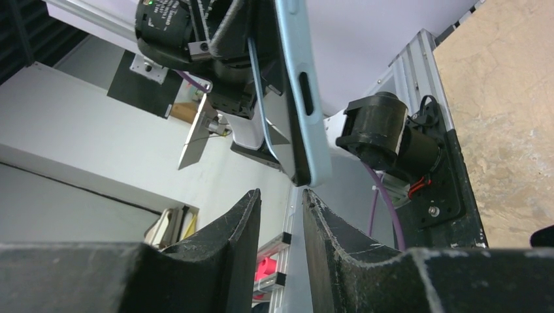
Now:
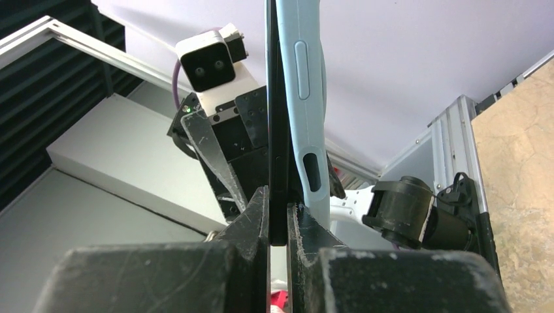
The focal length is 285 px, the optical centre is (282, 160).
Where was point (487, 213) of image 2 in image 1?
[453, 130]
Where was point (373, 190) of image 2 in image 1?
[345, 112]
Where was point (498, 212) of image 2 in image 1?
[465, 127]
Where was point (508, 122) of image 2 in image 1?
[470, 44]
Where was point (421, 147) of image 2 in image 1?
[383, 85]
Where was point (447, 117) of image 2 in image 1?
[408, 53]
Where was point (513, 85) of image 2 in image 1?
[472, 12]
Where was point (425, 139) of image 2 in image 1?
[387, 78]
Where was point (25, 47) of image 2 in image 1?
out of view
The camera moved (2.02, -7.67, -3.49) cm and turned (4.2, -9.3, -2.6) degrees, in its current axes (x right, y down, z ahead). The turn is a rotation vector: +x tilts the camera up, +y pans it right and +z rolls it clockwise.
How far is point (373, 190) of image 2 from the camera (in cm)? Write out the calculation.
In image 1: (345, 112)
Lens distortion: small
Corrected for the turn = (345, 112) rotated by (-4.2, 9.3, 2.6) degrees = (397, 135)
Parallax in y = 135 - 190 = -55 px
Pixels from centre = 135 - 160 = -25 px
Depth = (focal length × move down - pixels from centre × move ahead) / parallax = (285 × (-7.67) - (-25) × (-3.49)) / (-55) = (-2185.95 - 87.25) / (-55) = -2273.2 / (-55) = 41.3 cm
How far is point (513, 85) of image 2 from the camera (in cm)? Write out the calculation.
In image 1: (472, 12)
Lens distortion: small
Corrected for the turn = (472, 12) rotated by (-4.2, 9.3, 2.6) degrees = (546, 30)
Parallax in y = 30 - 85 = -55 px
Pixels from centre = 30 - 160 = -130 px
Depth = (focal length × move down - pixels from centre × move ahead) / parallax = (285 × (-7.67) - (-130) × (-3.49)) / (-55) = (-2185.95 - 453.7) / (-55) = -2639.65 / (-55) = 48.0 cm
